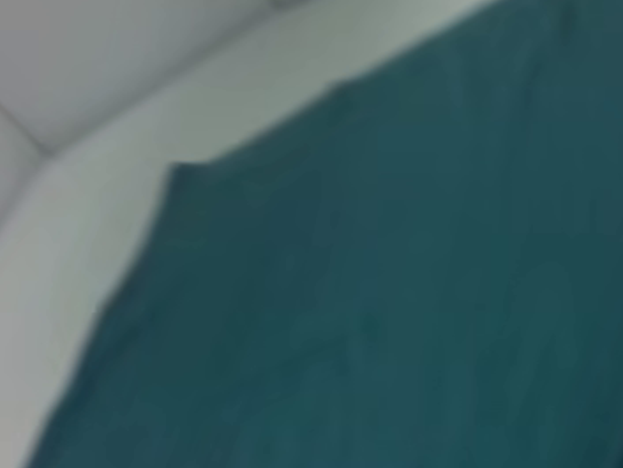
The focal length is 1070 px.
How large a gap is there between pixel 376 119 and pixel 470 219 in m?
0.197

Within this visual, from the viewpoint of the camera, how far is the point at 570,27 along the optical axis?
63.7 centimetres

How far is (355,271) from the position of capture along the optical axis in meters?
0.616

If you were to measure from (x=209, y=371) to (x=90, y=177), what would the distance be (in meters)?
0.552

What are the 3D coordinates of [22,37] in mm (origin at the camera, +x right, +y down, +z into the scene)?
(-317, -215, 1228)

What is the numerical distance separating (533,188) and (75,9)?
76.5cm

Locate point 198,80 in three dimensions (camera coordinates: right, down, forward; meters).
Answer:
(-0.116, -0.159, 1.134)

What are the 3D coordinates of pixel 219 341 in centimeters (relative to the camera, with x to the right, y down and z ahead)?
(-5.7, 6.8, 67.2)

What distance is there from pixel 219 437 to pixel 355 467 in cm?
12.7

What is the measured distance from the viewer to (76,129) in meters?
1.299

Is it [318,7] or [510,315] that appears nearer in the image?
[510,315]

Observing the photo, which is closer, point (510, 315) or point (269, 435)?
point (510, 315)

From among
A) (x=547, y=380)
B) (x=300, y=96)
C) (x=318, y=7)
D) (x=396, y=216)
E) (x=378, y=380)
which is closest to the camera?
(x=547, y=380)

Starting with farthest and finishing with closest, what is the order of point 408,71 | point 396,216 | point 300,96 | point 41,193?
point 41,193, point 300,96, point 408,71, point 396,216

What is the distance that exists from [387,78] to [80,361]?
30.7 centimetres

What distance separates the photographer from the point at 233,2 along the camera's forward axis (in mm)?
1126

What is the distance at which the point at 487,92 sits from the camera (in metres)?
0.659

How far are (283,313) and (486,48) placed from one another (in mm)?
222

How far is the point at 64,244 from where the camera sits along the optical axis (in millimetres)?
1049

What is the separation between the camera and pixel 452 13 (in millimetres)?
799

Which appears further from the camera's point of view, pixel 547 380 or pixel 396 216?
pixel 396 216

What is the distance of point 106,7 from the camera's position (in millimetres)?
1173

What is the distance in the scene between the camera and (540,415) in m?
0.421
